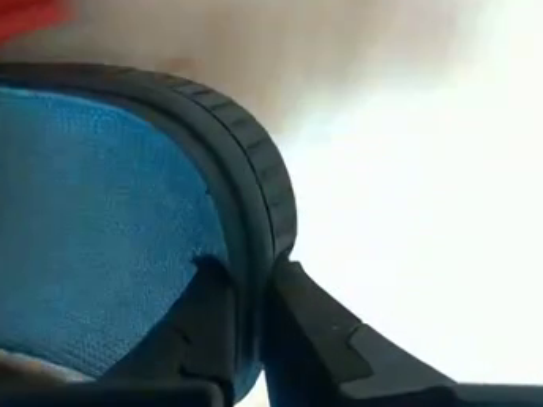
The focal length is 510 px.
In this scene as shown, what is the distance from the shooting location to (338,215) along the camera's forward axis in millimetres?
207

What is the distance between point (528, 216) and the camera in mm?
200

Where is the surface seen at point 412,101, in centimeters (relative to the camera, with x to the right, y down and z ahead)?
(4.8, -3.5, 18.3)

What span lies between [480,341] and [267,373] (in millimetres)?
167

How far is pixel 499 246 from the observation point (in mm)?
207

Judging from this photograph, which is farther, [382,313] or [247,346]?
[382,313]

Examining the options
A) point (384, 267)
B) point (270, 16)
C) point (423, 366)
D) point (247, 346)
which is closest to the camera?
point (423, 366)

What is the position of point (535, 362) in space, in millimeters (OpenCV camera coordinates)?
(110, 67, 231)

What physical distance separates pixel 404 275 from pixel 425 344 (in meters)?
0.038

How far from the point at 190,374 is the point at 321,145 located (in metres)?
0.143

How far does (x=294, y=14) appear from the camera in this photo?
0.172 metres

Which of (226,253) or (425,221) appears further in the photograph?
(425,221)

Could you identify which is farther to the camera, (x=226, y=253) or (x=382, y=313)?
(x=382, y=313)

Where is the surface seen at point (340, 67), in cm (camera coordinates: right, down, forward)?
(2.3, -4.7, 17.9)

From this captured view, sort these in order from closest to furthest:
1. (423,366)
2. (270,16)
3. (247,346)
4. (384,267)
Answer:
1. (423,366)
2. (247,346)
3. (270,16)
4. (384,267)

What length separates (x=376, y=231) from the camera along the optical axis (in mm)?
209

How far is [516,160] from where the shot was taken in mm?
190

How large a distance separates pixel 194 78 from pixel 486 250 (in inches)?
5.10

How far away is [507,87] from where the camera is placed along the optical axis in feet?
0.584

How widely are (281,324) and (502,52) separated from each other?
0.443 ft

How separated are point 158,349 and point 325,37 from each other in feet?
0.448

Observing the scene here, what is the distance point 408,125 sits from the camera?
187mm

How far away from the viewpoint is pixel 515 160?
190mm
